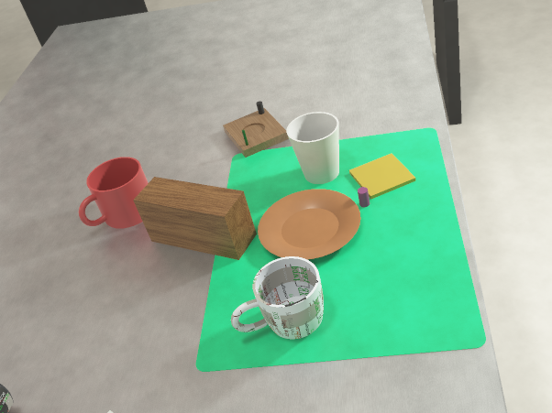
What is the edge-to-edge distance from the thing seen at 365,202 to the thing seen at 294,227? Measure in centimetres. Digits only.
0.9

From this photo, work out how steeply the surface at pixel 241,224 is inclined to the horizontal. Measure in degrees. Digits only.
90

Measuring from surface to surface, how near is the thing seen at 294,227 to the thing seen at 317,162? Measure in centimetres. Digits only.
2.7

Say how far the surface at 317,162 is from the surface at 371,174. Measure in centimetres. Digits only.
9.1

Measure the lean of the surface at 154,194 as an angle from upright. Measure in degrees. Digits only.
90

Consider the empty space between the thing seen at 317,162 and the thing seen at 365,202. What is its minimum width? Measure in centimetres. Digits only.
7.2

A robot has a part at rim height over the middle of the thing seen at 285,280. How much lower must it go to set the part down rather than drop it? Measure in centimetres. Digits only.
6.6

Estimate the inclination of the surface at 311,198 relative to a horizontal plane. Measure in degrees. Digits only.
15

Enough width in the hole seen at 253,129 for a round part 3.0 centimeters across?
Yep.

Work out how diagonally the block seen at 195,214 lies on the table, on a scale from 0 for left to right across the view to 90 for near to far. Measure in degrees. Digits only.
26

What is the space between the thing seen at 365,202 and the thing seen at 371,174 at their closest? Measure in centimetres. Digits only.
0.6

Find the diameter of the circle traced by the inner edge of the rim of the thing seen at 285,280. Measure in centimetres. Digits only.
7.8

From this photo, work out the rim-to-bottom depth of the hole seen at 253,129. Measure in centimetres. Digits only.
0.3

